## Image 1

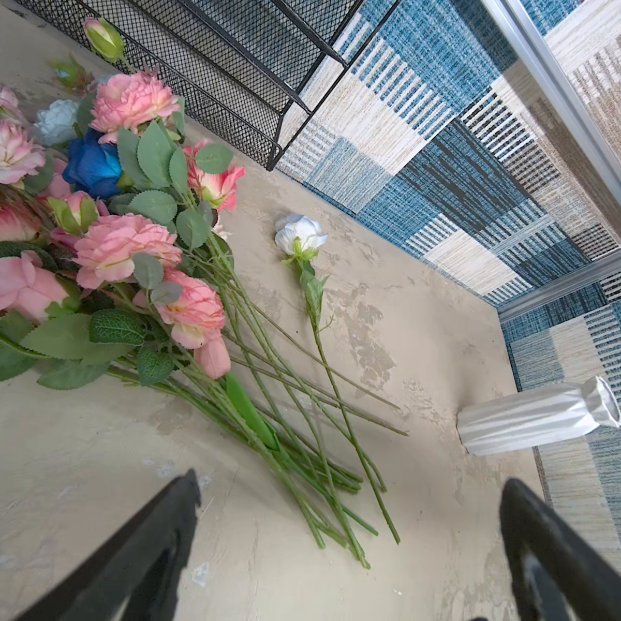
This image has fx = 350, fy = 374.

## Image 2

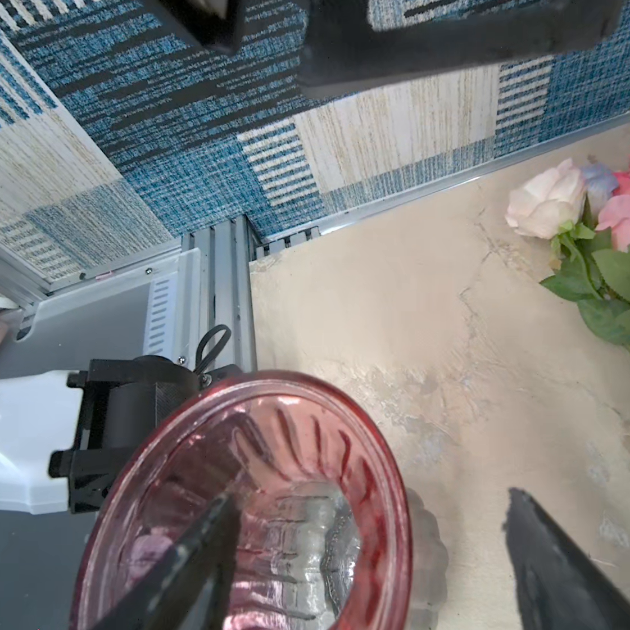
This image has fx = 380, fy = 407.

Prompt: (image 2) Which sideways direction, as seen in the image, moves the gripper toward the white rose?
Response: right

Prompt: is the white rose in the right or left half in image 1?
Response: left

